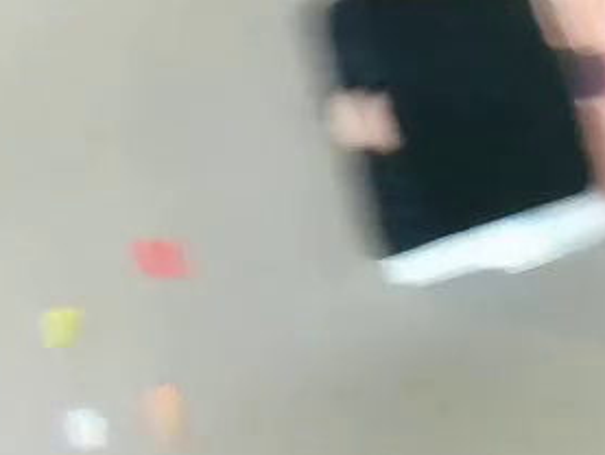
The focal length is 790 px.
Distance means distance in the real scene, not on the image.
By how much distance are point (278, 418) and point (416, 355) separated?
0.260 feet

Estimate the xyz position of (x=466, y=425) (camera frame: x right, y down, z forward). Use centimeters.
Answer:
(7.7, 9.4, 36.3)

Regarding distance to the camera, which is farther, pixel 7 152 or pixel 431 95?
pixel 7 152

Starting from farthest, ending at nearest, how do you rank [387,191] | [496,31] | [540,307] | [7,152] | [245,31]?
[7,152] > [245,31] > [540,307] > [496,31] > [387,191]

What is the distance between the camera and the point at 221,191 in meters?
0.401

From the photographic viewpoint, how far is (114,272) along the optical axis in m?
0.422

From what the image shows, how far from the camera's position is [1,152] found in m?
0.448

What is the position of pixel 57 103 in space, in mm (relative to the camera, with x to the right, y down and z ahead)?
(-140, -70, 434)

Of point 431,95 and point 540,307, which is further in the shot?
point 540,307

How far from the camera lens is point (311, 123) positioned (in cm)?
38.5

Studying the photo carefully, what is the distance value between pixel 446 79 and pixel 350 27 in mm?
32

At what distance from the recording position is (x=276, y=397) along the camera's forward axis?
0.393 metres

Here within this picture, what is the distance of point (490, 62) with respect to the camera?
0.784 feet

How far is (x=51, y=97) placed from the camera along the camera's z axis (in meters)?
0.436

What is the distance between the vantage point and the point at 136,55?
1.369 ft

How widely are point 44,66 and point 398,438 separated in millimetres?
284

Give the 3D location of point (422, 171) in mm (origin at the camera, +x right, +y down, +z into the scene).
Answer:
(33, -16, 219)

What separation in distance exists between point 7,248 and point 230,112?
0.161 meters

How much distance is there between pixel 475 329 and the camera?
36.0cm

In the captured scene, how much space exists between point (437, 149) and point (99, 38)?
26.7 cm

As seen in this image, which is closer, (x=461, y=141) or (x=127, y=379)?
(x=461, y=141)

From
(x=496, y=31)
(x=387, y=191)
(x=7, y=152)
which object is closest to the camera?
(x=387, y=191)
